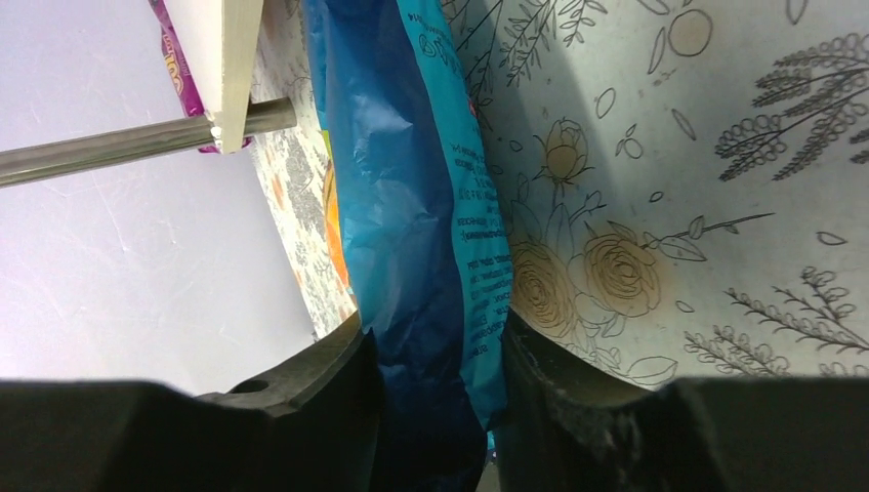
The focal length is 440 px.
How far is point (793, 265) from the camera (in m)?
0.09
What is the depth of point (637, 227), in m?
0.12
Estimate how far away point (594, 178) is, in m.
0.13
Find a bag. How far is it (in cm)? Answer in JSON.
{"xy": [423, 241], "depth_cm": 9.5}
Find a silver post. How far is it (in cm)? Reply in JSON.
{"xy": [37, 163], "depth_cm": 30.0}
